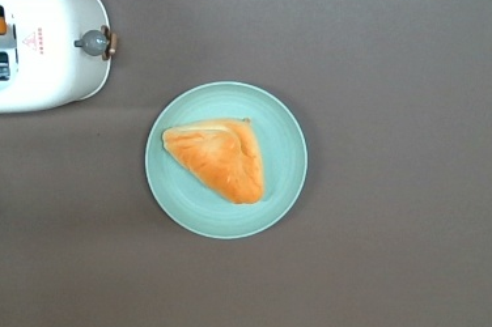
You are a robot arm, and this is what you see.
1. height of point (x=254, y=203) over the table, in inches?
0.9
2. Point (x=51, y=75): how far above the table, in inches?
6.3
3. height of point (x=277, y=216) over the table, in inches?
0.7
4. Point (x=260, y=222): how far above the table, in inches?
0.6
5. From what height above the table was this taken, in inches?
24.7
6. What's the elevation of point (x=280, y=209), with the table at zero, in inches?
0.6
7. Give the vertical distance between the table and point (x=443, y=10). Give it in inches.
0.0
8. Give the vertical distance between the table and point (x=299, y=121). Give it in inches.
0.0
